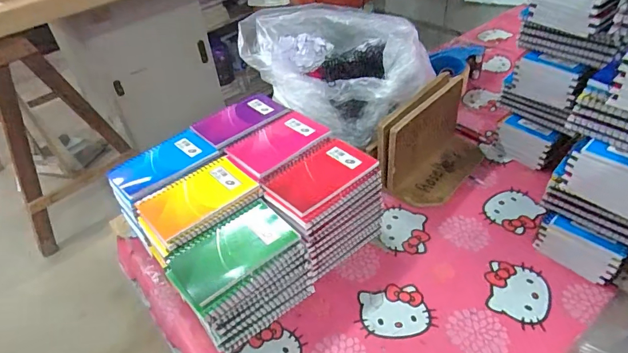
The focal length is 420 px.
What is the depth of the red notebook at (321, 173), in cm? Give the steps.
Endpoints: (280, 202), (360, 150)
True span: about 12.4 cm
Span in the image = sqrt((360 - 280)^2 + (202 - 150)^2) = 95 px
Depth = focal length * true span / span in the image = 420 * 12.4 / 95 = 54.8 cm
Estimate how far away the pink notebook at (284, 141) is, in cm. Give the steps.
Endpoints: (243, 168), (320, 123)
True span: about 12.7 cm
Span in the image = sqrt((320 - 243)^2 + (168 - 123)^2) = 89 px
Depth = focal length * true span / span in the image = 420 * 12.7 / 89 = 59.9 cm
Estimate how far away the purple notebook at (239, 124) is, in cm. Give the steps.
Endpoints: (190, 127), (288, 109)
True span: about 15.4 cm
Span in the image = sqrt((288 - 190)^2 + (127 - 109)^2) = 100 px
Depth = focal length * true span / span in the image = 420 * 15.4 / 100 = 64.7 cm
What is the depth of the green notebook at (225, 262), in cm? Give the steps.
Endpoints: (177, 289), (279, 216)
True span: about 14.3 cm
Span in the image = sqrt((279 - 177)^2 + (289 - 216)^2) = 125 px
Depth = focal length * true span / span in the image = 420 * 14.3 / 125 = 48.0 cm
